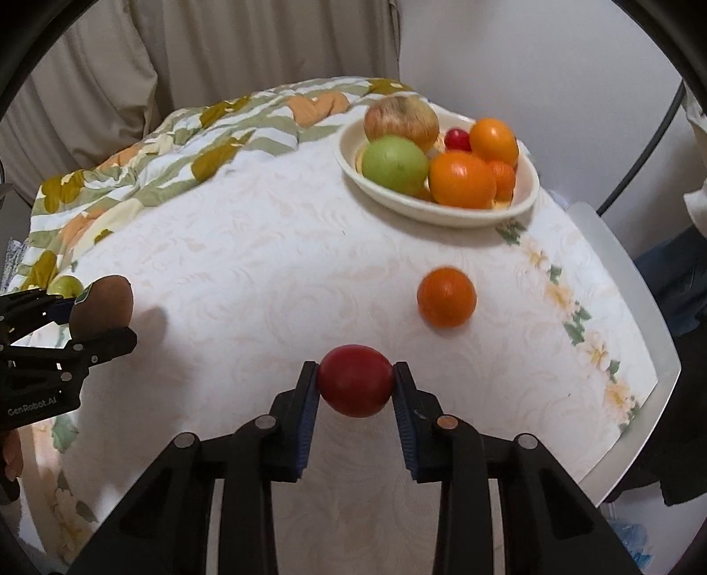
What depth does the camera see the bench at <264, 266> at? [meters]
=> 0.198 meters
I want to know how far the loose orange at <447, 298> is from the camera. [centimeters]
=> 14.7 centimeters
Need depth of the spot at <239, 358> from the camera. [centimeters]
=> 16.1 centimeters
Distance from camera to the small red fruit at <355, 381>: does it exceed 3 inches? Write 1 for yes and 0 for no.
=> 1
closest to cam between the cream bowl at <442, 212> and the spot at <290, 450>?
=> the spot at <290, 450>
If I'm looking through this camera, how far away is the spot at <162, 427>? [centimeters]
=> 13.4 centimeters
